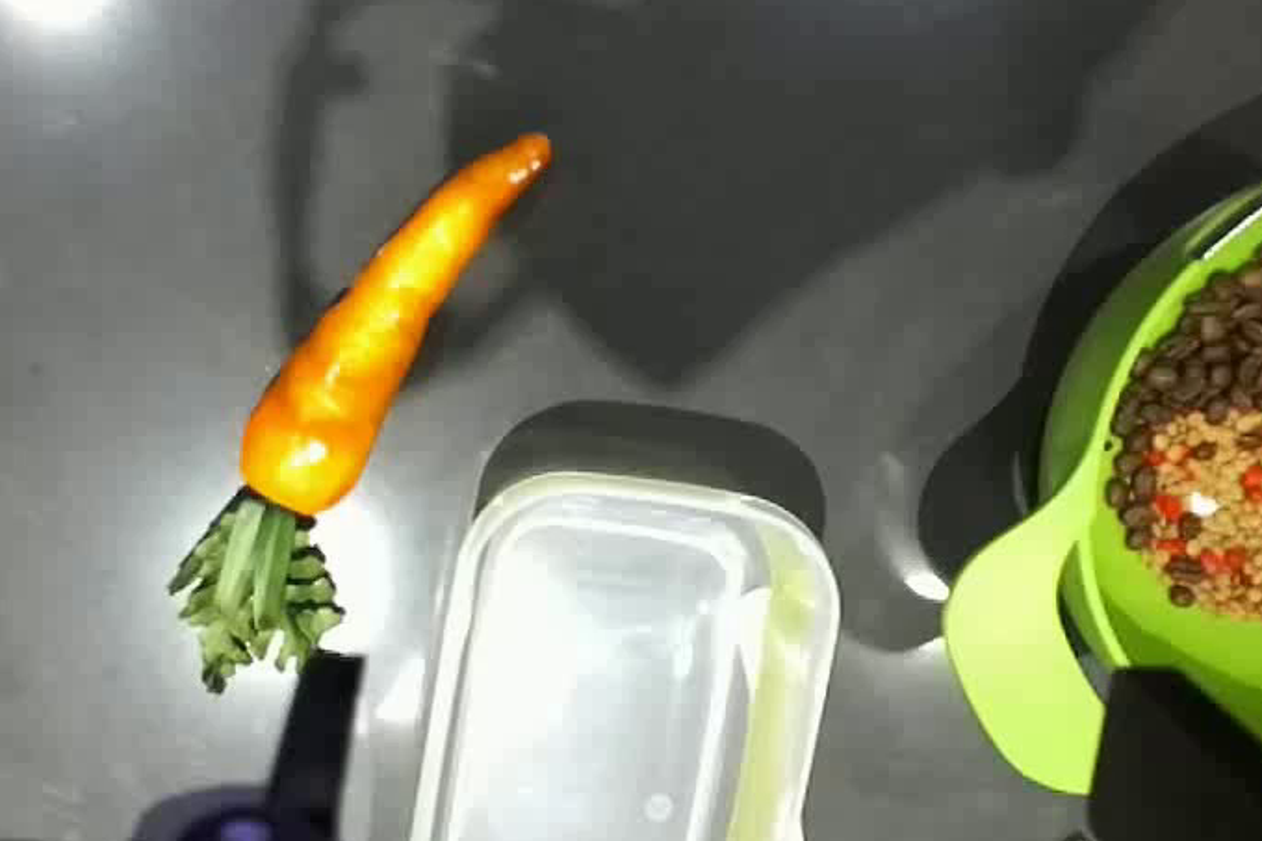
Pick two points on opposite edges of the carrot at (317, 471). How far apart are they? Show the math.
Actual size ≈ 19.2 cm
Edges: (213, 691), (462, 169)
Size in the image = sqrt((462 - 213)^2 + (691 - 169)^2) = 578 px
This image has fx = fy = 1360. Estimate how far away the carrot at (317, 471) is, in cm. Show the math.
Depth = focal length * actual size / size in the image = 1360 * 19.2 / 578 = 45.2 cm
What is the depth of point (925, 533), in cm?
46.7
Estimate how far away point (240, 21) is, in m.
0.42
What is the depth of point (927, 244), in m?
0.45
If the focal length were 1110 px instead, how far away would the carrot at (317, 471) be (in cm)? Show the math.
Depth = focal length * actual size / size in the image = 1110 * 19.2 / 578 = 36.9 cm
